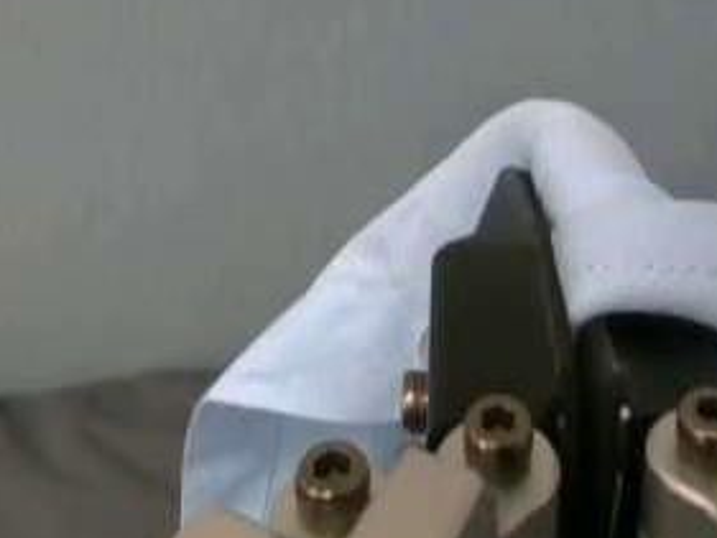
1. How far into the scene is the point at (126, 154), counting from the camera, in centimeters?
Around 46 cm
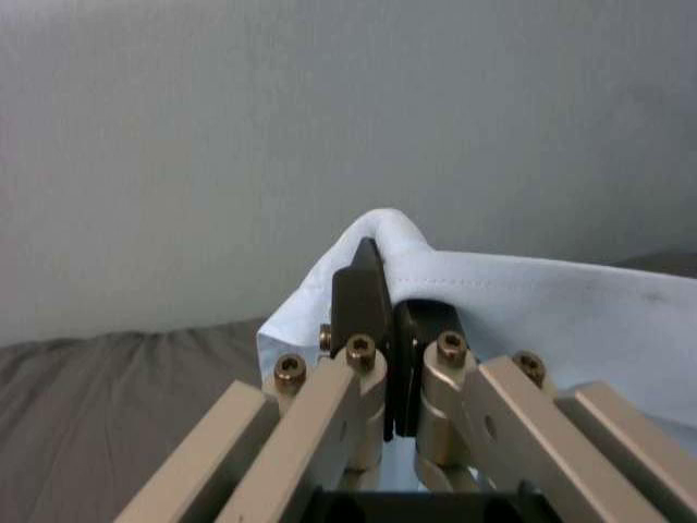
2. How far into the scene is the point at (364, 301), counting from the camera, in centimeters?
Around 11 cm
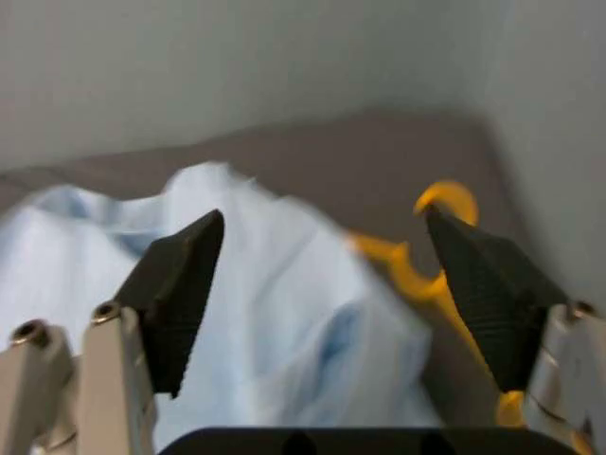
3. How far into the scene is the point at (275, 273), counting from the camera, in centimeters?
Around 27 cm
